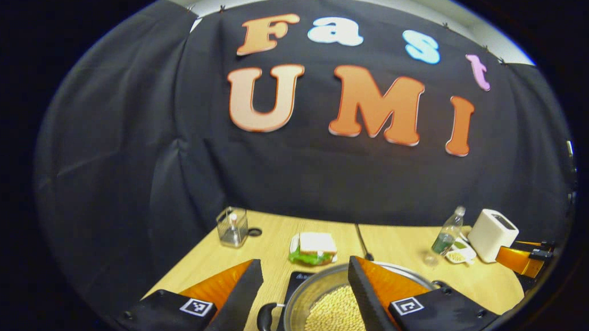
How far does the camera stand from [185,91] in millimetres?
662

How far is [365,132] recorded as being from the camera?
61.1cm

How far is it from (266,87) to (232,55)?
0.27 metres

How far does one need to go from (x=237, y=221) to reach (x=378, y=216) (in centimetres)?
59.2

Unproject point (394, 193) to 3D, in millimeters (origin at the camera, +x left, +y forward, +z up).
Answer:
(-417, 665, -125)

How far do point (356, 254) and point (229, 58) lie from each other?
1.00 m

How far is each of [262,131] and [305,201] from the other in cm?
37.1

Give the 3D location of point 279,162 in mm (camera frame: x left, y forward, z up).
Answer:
(60, 717, 13)

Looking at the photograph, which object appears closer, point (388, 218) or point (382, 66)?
point (382, 66)

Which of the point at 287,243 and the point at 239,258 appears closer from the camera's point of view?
the point at 239,258

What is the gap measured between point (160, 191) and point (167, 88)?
526 millimetres

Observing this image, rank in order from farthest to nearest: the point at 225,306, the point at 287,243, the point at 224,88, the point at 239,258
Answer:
the point at 224,88
the point at 287,243
the point at 239,258
the point at 225,306

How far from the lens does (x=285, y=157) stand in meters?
0.71

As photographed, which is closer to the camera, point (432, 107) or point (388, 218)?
point (432, 107)

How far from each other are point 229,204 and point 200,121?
47.4 centimetres

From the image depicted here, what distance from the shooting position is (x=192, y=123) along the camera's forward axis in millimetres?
718

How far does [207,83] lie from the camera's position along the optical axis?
676 millimetres

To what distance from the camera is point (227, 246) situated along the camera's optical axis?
50.0cm

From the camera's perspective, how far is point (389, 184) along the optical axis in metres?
0.66

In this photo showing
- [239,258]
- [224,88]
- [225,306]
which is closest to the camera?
[225,306]

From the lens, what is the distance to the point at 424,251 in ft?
1.58

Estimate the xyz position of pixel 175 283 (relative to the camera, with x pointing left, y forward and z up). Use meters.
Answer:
(0.315, 0.297, -0.335)

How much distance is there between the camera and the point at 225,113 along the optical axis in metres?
0.70
